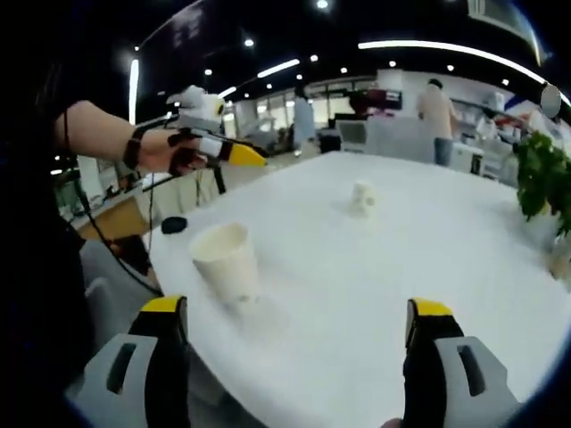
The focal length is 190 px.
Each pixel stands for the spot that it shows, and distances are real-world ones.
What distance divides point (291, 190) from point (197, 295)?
455 millimetres

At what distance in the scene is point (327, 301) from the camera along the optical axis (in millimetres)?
238

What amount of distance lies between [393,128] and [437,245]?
969 mm

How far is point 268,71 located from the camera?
3701 mm

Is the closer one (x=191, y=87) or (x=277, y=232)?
(x=191, y=87)

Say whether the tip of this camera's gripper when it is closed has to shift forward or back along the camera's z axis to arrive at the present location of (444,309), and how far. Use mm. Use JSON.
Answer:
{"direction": "back", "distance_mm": 58}

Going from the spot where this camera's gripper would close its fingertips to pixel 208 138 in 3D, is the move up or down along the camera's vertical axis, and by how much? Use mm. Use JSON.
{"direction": "up", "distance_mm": 164}

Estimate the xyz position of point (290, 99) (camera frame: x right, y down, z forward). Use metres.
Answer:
(-0.149, -3.609, 5.004)

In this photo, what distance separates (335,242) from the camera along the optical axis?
1.164 feet

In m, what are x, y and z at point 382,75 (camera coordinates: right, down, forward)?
(2.341, -3.822, 3.630)

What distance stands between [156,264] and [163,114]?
21.054 ft

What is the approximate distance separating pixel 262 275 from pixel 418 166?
0.936 meters

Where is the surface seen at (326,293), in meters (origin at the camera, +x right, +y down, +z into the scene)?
(0.044, 0.109, 0.252)

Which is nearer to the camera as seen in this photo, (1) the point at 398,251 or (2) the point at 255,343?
(2) the point at 255,343

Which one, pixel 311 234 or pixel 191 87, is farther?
pixel 311 234

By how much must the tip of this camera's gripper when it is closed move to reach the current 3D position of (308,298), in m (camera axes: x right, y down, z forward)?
(0.007, 0.058, 0.121)

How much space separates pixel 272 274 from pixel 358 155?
1007mm

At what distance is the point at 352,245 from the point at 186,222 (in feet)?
1.490

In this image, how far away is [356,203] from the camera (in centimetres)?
42.0

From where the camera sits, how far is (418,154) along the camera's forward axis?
3.031 feet

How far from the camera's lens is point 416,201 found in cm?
46.6

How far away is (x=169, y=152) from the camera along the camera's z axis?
24.3 centimetres

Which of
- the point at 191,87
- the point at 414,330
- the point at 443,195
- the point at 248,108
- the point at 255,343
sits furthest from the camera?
the point at 248,108

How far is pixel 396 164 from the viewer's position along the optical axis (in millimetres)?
846

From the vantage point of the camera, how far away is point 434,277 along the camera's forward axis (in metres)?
0.231

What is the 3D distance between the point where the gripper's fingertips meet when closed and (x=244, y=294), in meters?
0.114

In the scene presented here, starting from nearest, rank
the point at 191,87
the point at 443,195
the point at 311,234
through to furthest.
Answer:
the point at 191,87
the point at 311,234
the point at 443,195
